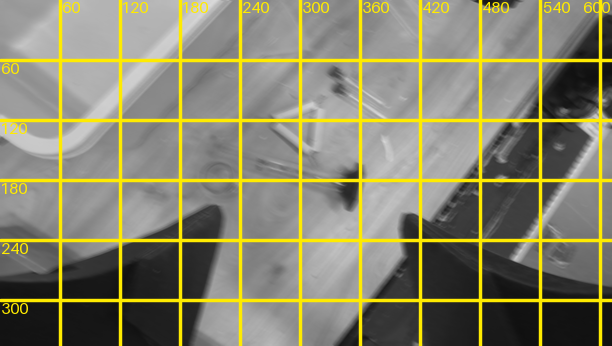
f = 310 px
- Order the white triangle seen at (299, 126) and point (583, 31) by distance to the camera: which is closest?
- The white triangle seen at (299, 126).
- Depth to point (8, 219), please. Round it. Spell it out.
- Thirty-three centimetres.
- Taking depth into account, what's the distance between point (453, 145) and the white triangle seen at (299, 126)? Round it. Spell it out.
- Twenty-one centimetres.
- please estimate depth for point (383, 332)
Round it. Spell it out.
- Thirty-nine centimetres.
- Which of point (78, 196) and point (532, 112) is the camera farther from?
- Point (532, 112).
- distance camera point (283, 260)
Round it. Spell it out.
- Thirty-eight centimetres.
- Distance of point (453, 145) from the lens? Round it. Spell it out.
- Forty-three centimetres.
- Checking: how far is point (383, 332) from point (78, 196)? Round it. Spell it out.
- Thirty-nine centimetres.
